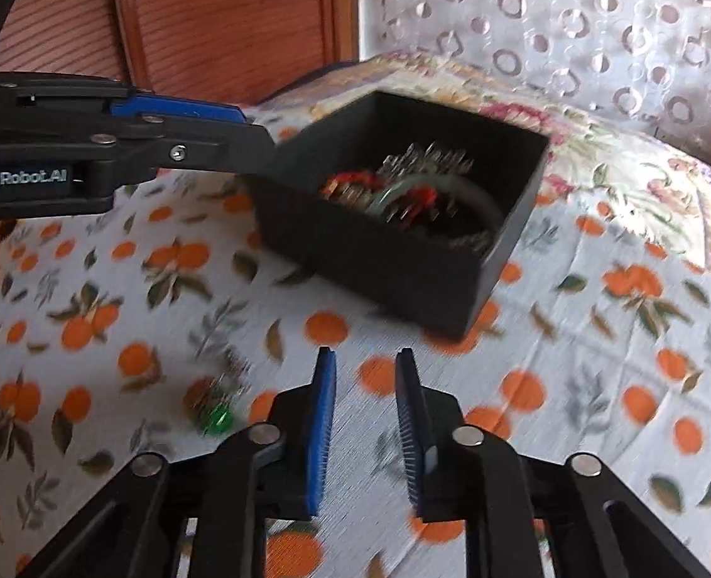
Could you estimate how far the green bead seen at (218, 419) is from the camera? 15 centimetres
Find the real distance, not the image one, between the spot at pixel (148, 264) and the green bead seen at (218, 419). 12 centimetres
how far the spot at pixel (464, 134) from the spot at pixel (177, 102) 18 centimetres
